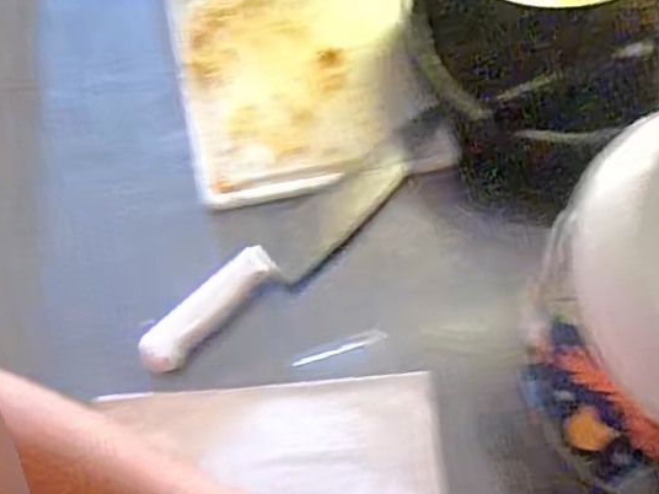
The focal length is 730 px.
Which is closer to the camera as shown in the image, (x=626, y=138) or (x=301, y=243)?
(x=626, y=138)

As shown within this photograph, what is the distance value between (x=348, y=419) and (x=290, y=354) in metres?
0.075

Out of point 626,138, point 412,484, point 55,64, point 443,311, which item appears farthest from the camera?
point 55,64

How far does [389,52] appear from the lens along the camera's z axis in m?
0.739

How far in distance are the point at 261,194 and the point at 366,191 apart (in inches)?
3.87

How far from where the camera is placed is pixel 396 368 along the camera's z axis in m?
0.605

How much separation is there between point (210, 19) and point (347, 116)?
18.2cm

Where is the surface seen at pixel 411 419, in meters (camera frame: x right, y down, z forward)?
(0.067, 0.142, 0.583)

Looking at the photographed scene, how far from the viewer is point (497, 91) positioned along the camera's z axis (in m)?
0.673

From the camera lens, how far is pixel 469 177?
67.9 centimetres

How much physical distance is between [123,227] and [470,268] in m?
0.325

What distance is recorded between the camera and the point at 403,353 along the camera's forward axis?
61.1cm

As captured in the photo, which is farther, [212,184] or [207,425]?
[212,184]

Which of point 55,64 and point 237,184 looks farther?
point 55,64

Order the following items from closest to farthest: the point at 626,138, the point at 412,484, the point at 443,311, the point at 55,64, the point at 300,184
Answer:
the point at 626,138 < the point at 412,484 < the point at 443,311 < the point at 300,184 < the point at 55,64

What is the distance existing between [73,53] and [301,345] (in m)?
0.418

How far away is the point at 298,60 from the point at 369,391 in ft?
1.145

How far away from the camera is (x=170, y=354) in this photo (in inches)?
24.02

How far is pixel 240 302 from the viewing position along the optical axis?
0.637 m

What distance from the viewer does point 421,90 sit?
0.705 meters

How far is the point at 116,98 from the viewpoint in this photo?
2.550 feet

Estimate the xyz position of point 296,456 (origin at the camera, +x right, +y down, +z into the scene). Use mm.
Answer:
(-25, 168, 576)

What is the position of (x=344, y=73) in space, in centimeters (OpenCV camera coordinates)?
(1.7, -17.3, 74.2)
